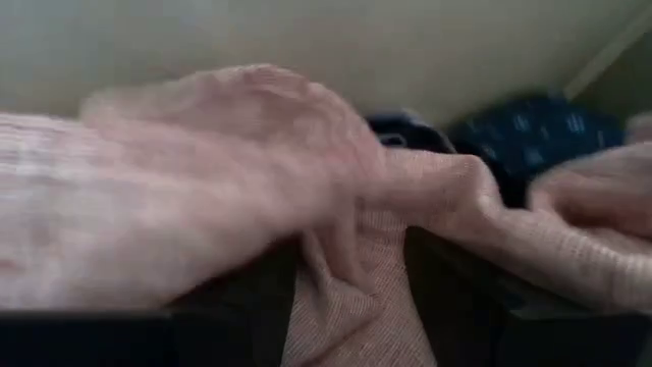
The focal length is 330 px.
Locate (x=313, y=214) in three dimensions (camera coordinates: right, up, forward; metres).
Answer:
(-0.004, -0.009, 0.102)

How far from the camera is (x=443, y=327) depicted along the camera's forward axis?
7.8cm

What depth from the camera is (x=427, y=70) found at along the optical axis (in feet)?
0.94

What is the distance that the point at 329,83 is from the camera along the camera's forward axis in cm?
28.3

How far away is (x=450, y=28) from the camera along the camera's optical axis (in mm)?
280

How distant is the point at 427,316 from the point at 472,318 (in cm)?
2.4

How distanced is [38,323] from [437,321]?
0.08 meters

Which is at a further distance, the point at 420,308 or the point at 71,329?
the point at 420,308

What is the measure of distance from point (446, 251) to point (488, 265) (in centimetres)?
1.0

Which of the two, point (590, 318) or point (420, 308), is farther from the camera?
point (420, 308)

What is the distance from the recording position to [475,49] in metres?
0.28

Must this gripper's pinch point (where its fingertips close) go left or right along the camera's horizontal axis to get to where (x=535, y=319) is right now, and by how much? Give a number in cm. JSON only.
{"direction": "right", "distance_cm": 2.1}

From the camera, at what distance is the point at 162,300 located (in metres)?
0.09

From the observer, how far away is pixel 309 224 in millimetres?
101

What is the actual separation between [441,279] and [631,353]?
4.2 centimetres

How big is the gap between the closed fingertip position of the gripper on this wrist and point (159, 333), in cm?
7.9

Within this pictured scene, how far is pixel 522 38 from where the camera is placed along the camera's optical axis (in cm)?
27.9

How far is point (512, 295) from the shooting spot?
61 millimetres

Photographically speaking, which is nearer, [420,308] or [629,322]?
[629,322]

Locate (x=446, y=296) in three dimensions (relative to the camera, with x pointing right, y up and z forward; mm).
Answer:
(28, -25, 76)

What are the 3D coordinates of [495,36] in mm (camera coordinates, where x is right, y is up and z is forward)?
(145, 126, 280)

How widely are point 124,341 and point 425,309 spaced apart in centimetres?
7.3

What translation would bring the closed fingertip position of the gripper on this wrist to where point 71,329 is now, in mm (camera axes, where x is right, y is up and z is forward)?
(-38, 3, -74)

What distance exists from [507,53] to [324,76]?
15.9cm
